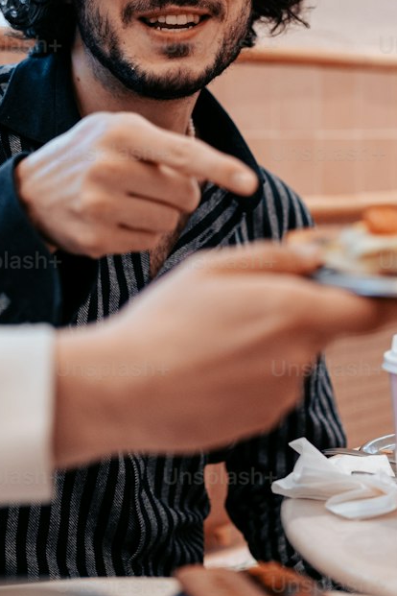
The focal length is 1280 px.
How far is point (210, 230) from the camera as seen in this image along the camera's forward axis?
1794 mm

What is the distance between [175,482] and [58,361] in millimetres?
859

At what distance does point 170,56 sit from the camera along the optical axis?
5.78ft

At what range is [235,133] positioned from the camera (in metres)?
1.91

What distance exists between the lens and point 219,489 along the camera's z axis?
2752 mm

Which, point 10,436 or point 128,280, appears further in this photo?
point 128,280

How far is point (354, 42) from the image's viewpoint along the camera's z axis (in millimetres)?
3079

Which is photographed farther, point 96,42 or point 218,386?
point 96,42

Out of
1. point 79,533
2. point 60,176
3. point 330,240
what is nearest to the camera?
point 330,240

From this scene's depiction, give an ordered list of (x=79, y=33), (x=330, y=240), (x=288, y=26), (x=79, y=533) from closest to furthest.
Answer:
1. (x=330, y=240)
2. (x=79, y=533)
3. (x=79, y=33)
4. (x=288, y=26)

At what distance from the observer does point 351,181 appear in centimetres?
309

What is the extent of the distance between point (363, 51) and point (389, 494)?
1.94 metres

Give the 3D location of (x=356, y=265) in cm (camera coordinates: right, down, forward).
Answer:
(12, -3, 99)

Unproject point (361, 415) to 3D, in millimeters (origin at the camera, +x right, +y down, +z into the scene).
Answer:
(394, 282, 3118)

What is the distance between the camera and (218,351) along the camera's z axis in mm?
882

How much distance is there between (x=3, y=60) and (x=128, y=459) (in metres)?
1.04

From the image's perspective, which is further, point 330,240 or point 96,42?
point 96,42

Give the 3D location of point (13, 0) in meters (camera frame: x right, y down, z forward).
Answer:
(-0.30, -0.48, 2.07)

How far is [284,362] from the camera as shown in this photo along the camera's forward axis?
0.92 metres

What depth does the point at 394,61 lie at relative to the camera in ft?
10.3

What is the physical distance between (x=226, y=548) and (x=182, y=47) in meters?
1.28

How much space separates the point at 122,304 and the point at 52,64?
1.21 feet

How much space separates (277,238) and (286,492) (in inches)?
22.7
